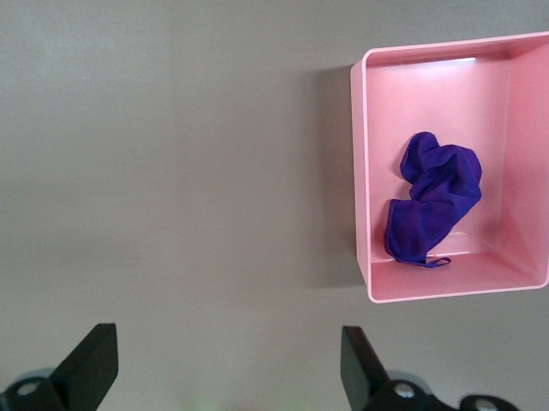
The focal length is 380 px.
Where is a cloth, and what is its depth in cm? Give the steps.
Pixel: (444, 174)
Edge pixels: (406, 262), (455, 144)
Span in pixels = √((455 − 406)² + (262 − 144)²) = 128 px
Physical span ≈ 18.2 cm
Distance = focal length × physical span ÷ span in pixels = 380 × 18.2 ÷ 128 = 54.0 cm
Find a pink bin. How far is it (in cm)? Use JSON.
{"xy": [491, 96], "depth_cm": 53.7}
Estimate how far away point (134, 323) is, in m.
0.633
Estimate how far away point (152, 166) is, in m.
0.563
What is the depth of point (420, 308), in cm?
62.6
